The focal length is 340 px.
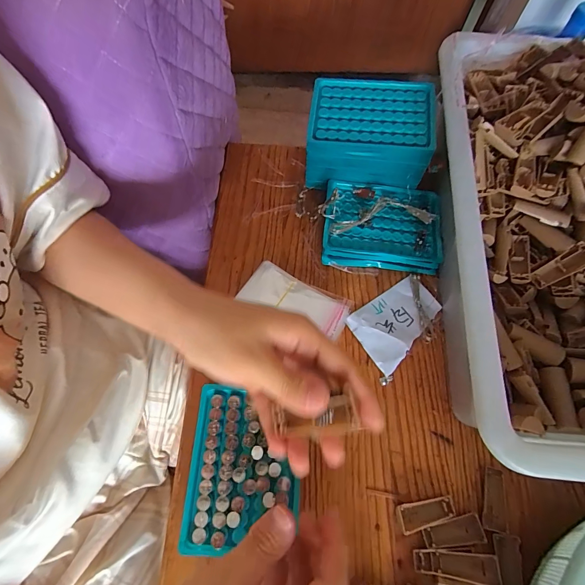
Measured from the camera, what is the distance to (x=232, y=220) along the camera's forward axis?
404mm

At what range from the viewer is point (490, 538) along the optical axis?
0.916ft

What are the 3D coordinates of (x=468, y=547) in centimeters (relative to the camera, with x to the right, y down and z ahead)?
(14.5, 21.0, 27.8)

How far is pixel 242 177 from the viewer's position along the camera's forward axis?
42.5cm

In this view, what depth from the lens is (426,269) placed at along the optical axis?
374mm

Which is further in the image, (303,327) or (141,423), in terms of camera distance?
(141,423)

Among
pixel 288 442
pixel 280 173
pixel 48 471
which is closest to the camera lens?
pixel 288 442

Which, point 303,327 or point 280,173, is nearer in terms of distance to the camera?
point 303,327

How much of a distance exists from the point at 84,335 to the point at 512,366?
371 millimetres

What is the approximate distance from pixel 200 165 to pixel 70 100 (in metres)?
0.117

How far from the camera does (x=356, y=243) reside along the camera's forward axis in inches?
14.80

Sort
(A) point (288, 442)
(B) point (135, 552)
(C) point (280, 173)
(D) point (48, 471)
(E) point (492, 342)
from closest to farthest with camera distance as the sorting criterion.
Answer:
(A) point (288, 442) → (E) point (492, 342) → (D) point (48, 471) → (B) point (135, 552) → (C) point (280, 173)

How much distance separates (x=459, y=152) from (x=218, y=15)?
278 mm

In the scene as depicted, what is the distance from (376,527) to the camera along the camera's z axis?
29.4 centimetres

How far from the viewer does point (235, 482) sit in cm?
28.9

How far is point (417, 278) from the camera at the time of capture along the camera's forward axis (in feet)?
1.205

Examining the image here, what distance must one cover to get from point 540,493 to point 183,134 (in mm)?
453

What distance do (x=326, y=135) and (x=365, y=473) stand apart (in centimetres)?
33.4

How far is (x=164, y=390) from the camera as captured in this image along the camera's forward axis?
345 millimetres

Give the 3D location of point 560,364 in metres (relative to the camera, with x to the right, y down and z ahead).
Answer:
(0.223, 0.059, 0.280)

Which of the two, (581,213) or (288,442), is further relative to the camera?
(581,213)

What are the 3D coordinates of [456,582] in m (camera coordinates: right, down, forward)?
(0.130, 0.229, 0.267)

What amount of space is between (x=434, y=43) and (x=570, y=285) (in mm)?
1221
